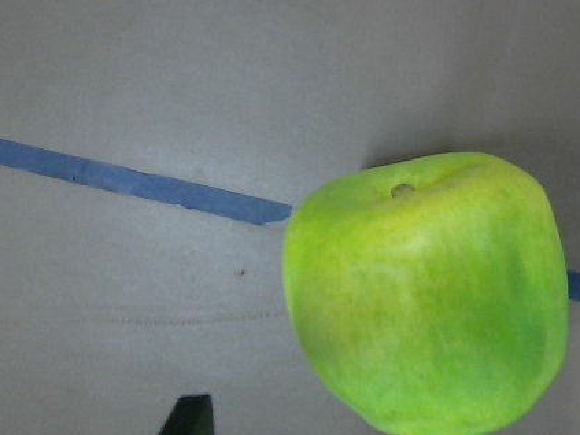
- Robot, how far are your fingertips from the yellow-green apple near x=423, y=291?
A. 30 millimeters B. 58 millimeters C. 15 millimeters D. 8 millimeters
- A
